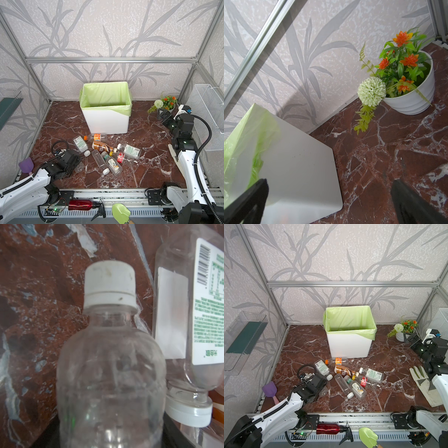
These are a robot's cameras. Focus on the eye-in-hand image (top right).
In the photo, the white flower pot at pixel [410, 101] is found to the right of the gripper.
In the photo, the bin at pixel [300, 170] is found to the left of the gripper.
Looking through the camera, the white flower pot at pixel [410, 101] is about 28.1 centimetres away.
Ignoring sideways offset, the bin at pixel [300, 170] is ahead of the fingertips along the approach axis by 16.4 centimetres.
